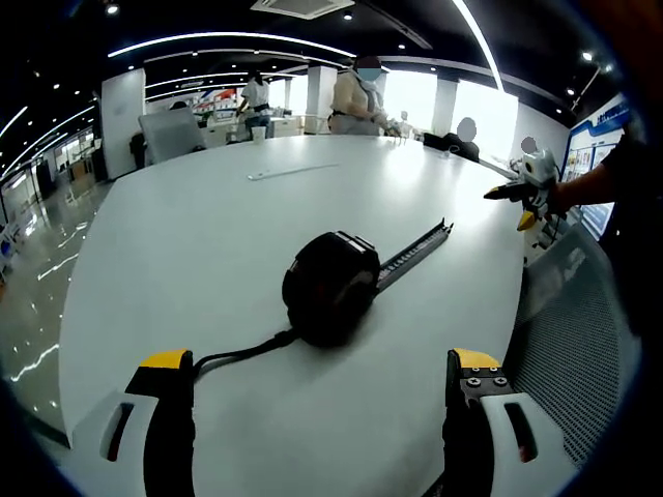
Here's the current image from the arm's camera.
Does the camera see the spot at (x=479, y=203) at a greater distance than the case at (x=332, y=287)? Return a boolean. True
What's farther from the viewpoint: the spot at (x=150, y=186) or the spot at (x=476, y=175)? The spot at (x=476, y=175).
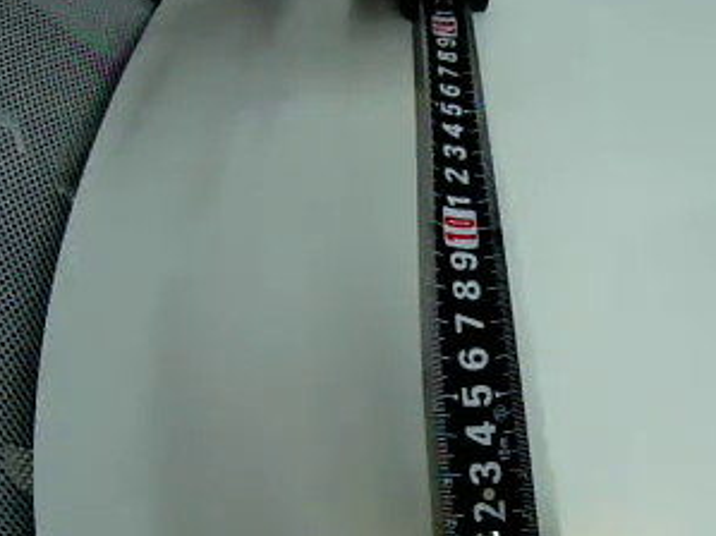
Does the camera see the drawn-out blade at (x=458, y=276) at a greater distance than the spot at (x=65, y=293)? Return a boolean. False
What's farther from the viewpoint: the spot at (x=652, y=269) or the spot at (x=135, y=238)? The spot at (x=135, y=238).
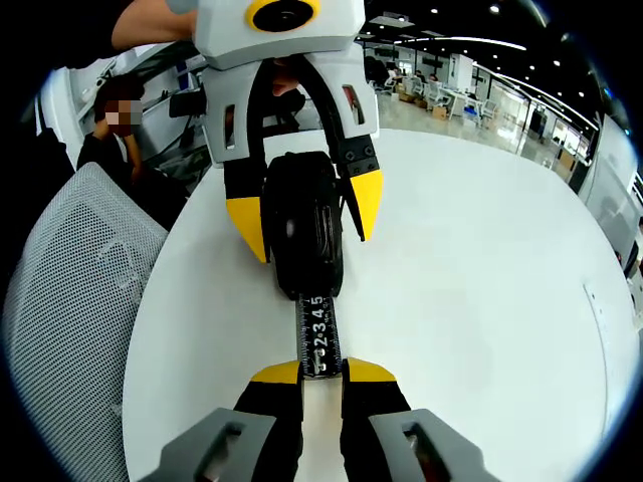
What's farther from the viewpoint: the spot at (x=441, y=242) or the blade at (x=318, y=330)? The spot at (x=441, y=242).
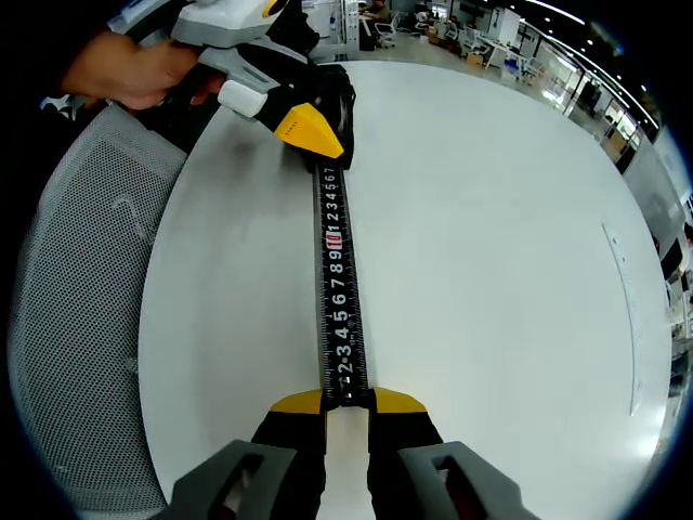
What's farther from the viewpoint: the spot at (x=225, y=147) or the case at (x=330, y=92)? The spot at (x=225, y=147).
